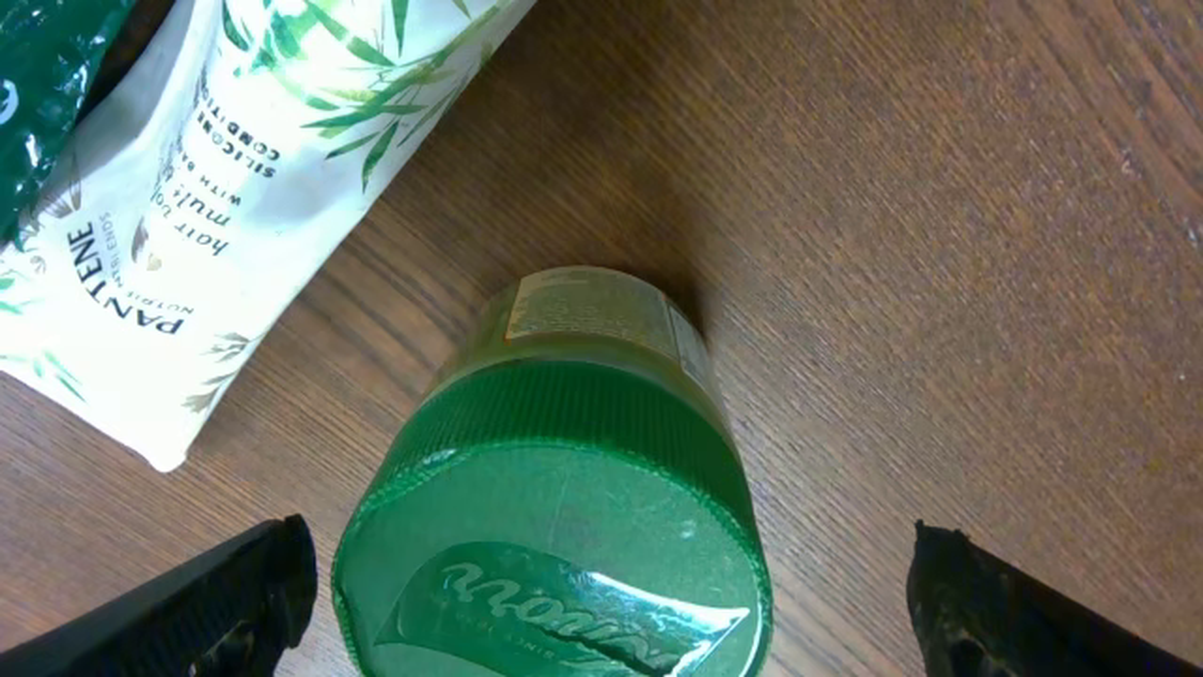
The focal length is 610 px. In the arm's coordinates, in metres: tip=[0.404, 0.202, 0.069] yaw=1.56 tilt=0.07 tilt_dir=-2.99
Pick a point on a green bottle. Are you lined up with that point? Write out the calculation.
Green bottle: at (549, 555)
Going straight down, the gripper lands at: (594, 561)
Gap right in the image ≈ -0.006 m
Gap up in the image ≈ 0.008 m
Image right, in the arm's axes = (cos(yaw), sin(yaw)) = (cos(1.56), sin(1.56)) = (0.011, 1.000)
Image up, in the arm's axes = (-sin(yaw), cos(yaw)) = (-1.000, 0.011)
Move = gap right × image right + gap up × image up = -0.006 × (0.011, 1.000) + 0.008 × (-1.000, 0.011) = (-0.008, -0.006) m
New position = tip + move = (0.404, 0.202) + (-0.008, -0.006) = (0.396, 0.196) m
Distance to move = √((-0.008)² + (-0.006)²) = 0.010 m
Lined up (within 0.02 m)? 0.010 < 0.02, so yes
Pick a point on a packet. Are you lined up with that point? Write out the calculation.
Packet: at (232, 160)
Going straight down, the gripper lands at: (594, 561)
Gap right in the image ≈ -0.066 m
Gap up in the image ≈ 0.057 m
Image right, in the arm's axes = (cos(yaw), sin(yaw)) = (cos(1.56), sin(1.56)) = (0.011, 1.000)
Image up, in the arm's axes = (-sin(yaw), cos(yaw)) = (-1.000, 0.011)
Move = gap right × image right + gap up × image up = -0.066 × (0.011, 1.000) + 0.057 × (-1.000, 0.011) = (-0.058, -0.065) m
New position = tip + move = (0.404, 0.202) + (-0.058, -0.065) = (0.346, 0.137) m
Distance to move = √((-0.058)² + (-0.065)²) = 0.087 m
Lined up (within 0.02 m)? 0.087 ≥ 0.02, so no
